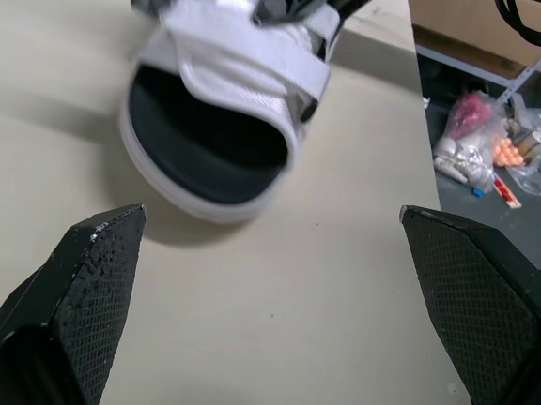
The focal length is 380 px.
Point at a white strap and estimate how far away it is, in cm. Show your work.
Position in the image: (206, 24)
Edge pixels: (172, 9), (328, 80)
Span in the image = sqrt((328 - 172)^2 + (80 - 9)^2) = 171 px
Real span ≈ 8.8 cm
Depth = focal length * real span / span in the image = 380 * 8.8 / 171 = 19.6 cm
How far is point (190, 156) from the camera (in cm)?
18.2
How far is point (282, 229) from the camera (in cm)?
20.3
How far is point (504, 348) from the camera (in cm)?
6.3
